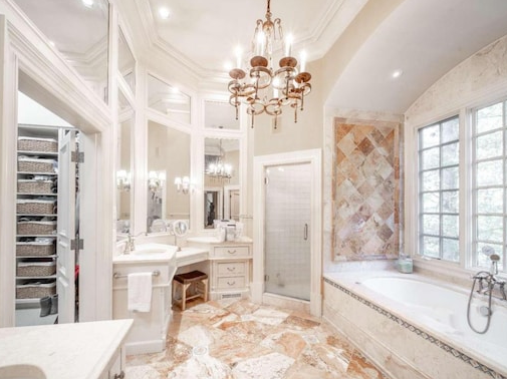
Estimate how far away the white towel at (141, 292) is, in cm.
204.7
